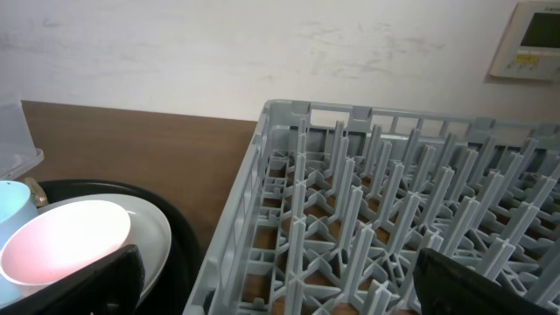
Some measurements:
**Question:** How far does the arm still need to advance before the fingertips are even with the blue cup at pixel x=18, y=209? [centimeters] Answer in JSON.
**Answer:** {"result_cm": 11.0}

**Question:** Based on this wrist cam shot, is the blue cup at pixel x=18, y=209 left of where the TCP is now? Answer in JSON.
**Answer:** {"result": true}

